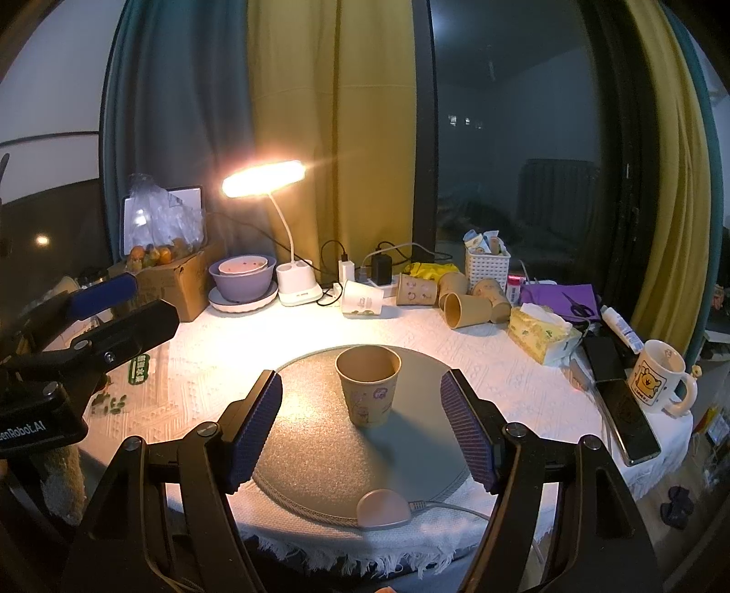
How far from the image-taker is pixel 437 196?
685mm

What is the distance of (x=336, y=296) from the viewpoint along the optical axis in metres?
0.666

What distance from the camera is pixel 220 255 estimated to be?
0.680 metres

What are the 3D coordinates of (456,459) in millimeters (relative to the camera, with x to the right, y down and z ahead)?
(107, 180, 264)

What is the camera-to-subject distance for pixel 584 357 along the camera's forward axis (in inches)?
14.58

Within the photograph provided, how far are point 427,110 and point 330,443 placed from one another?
72.8cm

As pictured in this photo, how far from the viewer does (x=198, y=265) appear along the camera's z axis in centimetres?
56.7

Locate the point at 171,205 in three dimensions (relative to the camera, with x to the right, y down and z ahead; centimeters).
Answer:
(-46.3, -22.9, 54.6)

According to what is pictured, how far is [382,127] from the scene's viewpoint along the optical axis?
1.737 feet

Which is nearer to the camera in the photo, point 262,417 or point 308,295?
point 262,417

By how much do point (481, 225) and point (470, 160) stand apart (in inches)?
7.48

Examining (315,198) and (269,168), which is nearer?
(269,168)

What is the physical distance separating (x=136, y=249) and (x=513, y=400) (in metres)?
0.764

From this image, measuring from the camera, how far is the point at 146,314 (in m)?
0.093

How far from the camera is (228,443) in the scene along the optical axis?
6.9 cm

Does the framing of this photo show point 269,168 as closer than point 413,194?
Yes

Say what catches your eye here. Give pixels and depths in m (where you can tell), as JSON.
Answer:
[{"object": "lit desk lamp", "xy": [263, 178], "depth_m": 0.455}, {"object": "round grey mat", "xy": [320, 452], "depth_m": 0.283}, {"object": "paper cup", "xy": [367, 384], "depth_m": 0.277}, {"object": "white mug", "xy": [657, 383]}, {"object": "cardboard box", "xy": [176, 283], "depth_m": 0.497}]

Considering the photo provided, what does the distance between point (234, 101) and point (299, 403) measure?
639 millimetres
